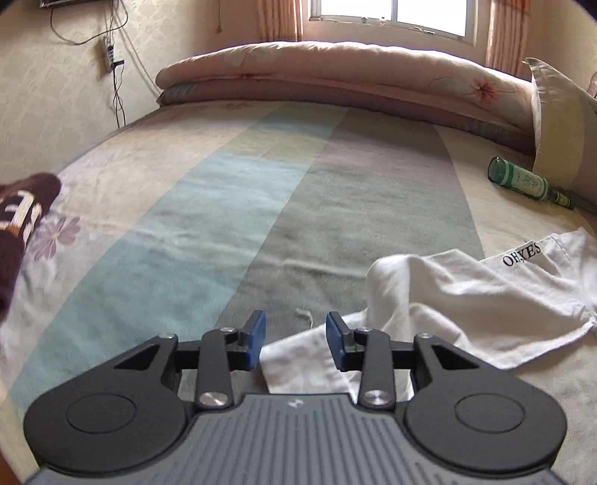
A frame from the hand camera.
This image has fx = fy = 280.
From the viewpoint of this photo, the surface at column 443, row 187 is 36.6 cm away.
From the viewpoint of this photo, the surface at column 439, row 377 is 6.2 cm away.
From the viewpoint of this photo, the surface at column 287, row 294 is 23.0 cm away.
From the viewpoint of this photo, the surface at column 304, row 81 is 67.7 cm away.
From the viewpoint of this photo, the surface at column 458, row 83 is 50.2 cm away.
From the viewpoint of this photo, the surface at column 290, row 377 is 16.7 cm away.
